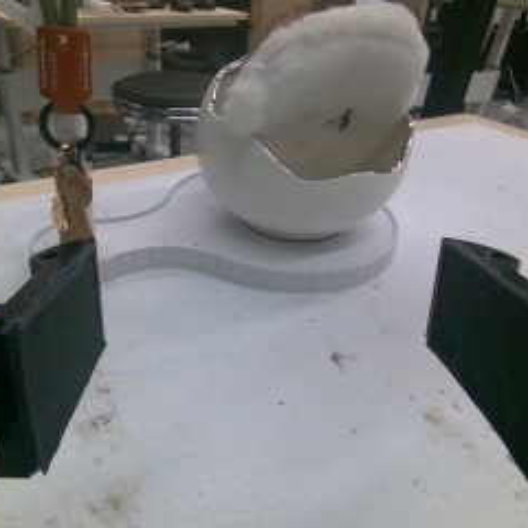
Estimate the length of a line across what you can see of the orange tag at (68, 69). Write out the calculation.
Physical size ≈ 2.2 cm
Edge pixels: (40, 71), (88, 69)
Size in pixels = sqrt((88 - 40)^2 + (71 - 69)^2) = 48 px
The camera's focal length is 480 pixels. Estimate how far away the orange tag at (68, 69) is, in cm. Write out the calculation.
Distance = focal length * physical size / size in pixels = 480 * 2.2 / 48 = 22.0 cm
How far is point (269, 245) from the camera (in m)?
0.31
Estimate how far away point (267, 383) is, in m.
0.23
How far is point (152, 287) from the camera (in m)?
0.28
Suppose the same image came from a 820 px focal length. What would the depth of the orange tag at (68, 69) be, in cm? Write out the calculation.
Distance = focal length * physical size / size in pixels = 820 * 2.2 / 48 = 37.6 cm
